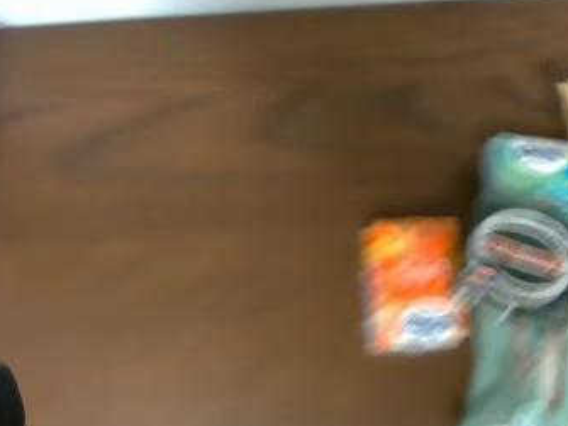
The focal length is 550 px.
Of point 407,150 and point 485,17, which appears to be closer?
point 407,150

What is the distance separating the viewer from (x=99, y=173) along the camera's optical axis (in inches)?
14.67

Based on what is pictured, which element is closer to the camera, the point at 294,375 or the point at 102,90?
the point at 294,375

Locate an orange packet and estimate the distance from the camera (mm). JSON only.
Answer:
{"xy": [407, 284], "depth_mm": 327}

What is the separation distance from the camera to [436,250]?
1.081ft

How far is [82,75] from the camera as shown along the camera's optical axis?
0.390 meters

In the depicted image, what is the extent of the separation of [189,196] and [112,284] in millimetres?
75

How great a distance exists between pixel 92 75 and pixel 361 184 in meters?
0.206

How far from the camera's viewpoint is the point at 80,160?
375mm

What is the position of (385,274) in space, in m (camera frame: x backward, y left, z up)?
(-0.329, -0.061, -0.036)

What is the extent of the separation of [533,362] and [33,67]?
0.380 meters

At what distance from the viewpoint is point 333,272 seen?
1.175 ft

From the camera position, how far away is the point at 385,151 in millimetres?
379

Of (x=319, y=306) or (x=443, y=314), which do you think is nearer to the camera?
(x=443, y=314)

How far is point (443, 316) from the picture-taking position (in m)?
0.323

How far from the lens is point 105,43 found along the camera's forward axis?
1.300ft

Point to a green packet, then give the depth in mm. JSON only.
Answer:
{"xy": [521, 343], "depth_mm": 312}

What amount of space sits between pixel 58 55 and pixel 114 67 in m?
0.042

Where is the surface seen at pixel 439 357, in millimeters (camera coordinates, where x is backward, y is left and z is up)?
(-345, -98, -90)
